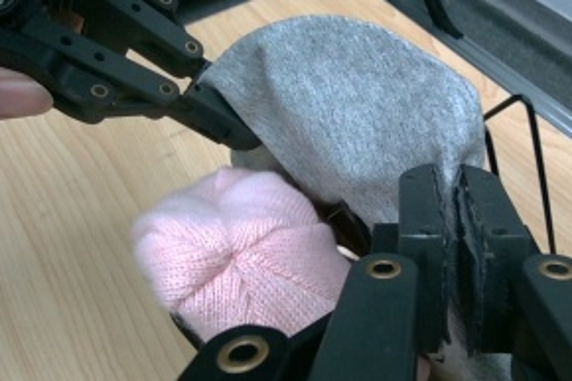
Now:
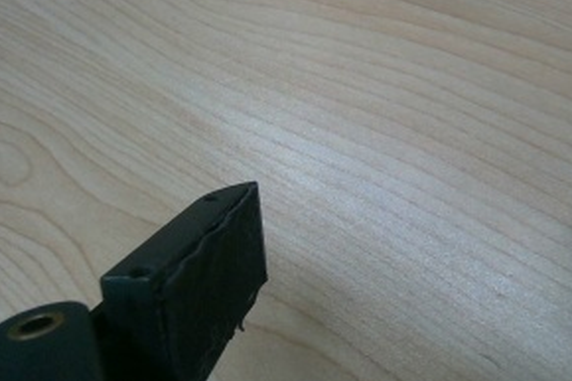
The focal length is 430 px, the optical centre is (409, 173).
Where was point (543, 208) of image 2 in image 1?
out of view
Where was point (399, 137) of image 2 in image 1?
out of view
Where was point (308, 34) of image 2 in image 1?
out of view
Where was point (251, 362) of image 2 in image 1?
out of view
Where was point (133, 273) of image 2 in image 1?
on the gripper
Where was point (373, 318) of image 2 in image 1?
out of view
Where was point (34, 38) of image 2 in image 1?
out of view
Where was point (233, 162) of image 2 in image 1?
out of view
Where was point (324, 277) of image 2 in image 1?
out of view
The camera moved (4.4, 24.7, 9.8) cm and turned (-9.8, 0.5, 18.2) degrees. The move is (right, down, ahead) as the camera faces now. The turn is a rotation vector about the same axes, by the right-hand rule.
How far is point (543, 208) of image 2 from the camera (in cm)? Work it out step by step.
Same point in image 1: out of view, so can't triangulate
Depth by eye ≈ 11.0 cm
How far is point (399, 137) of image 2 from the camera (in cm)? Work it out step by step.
Same point in image 1: out of view, so can't triangulate
Depth by eye ≈ 12.4 cm
